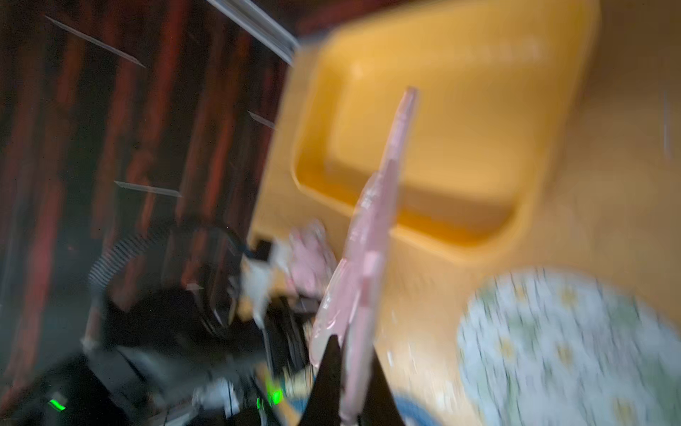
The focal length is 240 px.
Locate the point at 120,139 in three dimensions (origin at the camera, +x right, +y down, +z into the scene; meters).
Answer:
(-0.444, -0.136, 0.479)

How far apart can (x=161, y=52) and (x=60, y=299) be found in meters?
0.51

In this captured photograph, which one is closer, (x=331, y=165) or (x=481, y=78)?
(x=481, y=78)

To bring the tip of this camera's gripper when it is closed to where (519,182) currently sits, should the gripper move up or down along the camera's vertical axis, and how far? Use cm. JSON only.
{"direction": "up", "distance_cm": 8.0}

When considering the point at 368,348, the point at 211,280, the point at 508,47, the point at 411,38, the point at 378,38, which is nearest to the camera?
the point at 368,348

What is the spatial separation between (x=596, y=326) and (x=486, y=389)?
0.387 ft

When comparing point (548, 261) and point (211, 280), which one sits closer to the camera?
point (548, 261)

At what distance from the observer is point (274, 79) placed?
64.7 cm

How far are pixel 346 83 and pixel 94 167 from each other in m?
0.51

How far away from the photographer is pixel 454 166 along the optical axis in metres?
0.31

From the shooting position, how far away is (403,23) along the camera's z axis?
0.32 m

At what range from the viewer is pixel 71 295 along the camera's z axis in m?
0.49

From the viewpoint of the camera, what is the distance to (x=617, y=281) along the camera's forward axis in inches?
8.12

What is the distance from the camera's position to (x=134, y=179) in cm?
50.7

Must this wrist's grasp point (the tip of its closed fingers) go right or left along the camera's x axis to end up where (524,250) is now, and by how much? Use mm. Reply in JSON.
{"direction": "right", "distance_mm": 192}

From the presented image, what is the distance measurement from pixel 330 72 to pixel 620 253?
436 mm

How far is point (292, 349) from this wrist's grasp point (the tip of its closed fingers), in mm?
183

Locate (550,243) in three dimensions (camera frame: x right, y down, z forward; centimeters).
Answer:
(20.9, 2.9, 23.8)

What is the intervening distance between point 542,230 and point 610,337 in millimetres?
95

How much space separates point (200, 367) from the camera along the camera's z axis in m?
0.23

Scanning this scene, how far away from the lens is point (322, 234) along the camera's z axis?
1.486 ft

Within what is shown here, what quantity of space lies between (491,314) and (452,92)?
0.859ft

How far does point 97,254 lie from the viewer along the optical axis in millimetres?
497

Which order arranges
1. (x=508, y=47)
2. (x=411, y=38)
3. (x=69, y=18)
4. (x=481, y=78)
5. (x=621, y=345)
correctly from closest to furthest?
(x=621, y=345), (x=508, y=47), (x=481, y=78), (x=411, y=38), (x=69, y=18)

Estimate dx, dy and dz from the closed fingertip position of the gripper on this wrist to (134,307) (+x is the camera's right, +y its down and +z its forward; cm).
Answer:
(-16.4, 2.0, 9.3)

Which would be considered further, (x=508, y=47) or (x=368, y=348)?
(x=508, y=47)

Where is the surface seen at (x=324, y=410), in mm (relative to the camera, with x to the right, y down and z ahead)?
(-4, 49, 63)
